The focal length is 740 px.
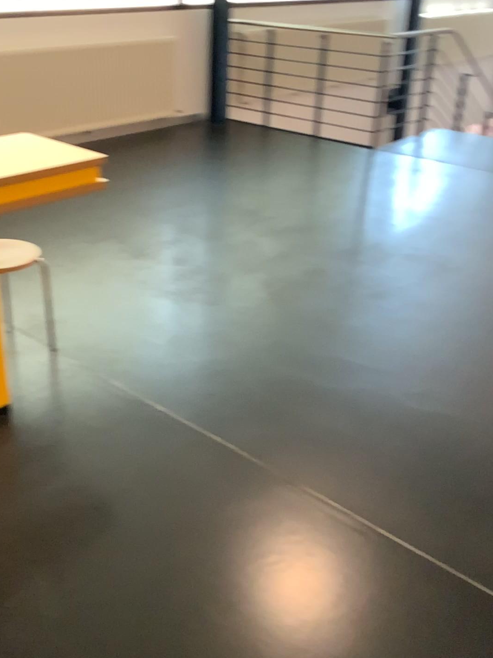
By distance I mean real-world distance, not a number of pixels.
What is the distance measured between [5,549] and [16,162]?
4.22 feet

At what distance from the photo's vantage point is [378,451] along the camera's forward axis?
2643mm

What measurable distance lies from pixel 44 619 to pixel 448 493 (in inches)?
51.7

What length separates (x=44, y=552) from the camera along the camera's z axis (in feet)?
6.94

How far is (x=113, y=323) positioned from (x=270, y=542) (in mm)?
1543

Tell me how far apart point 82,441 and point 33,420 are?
0.77 feet

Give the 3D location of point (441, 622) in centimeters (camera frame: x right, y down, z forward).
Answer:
(51, 77, 199)

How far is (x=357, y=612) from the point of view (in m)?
2.00

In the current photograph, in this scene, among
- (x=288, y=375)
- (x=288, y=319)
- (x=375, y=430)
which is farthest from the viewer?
(x=288, y=319)

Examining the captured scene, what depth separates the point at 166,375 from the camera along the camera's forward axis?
3028mm

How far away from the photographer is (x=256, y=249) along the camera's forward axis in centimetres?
436

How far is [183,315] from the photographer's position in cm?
352

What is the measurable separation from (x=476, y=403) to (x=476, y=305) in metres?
0.95

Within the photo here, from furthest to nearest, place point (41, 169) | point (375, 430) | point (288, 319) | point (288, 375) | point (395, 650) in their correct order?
point (288, 319) → point (288, 375) → point (375, 430) → point (41, 169) → point (395, 650)

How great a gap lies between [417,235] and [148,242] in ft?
5.55

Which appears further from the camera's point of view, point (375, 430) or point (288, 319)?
point (288, 319)

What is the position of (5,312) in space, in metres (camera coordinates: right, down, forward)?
(-1.16, -0.08, 3.51)

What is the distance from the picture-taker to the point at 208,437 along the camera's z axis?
265 centimetres

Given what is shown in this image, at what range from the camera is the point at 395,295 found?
386 cm

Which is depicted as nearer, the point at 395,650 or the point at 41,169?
the point at 395,650

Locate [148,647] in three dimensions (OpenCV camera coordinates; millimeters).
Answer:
(-243, 788, 1856)

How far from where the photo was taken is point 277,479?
8.10ft
